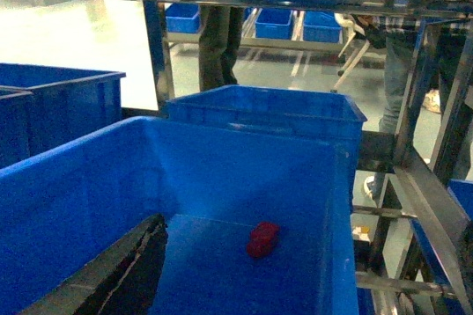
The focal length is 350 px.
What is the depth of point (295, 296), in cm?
43.2
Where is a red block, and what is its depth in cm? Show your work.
Location: (263, 238)
Opposite edges: (249, 236), (277, 245)
Apparent size = sqrt((277 - 249)^2 + (245 - 236)^2) = 29 px
True size ≈ 4.4 cm
Distance from the camera = focal length * true size / apparent size = 350 * 4.4 / 29 = 53.1 cm
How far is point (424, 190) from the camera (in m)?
0.756
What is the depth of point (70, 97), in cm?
79.4
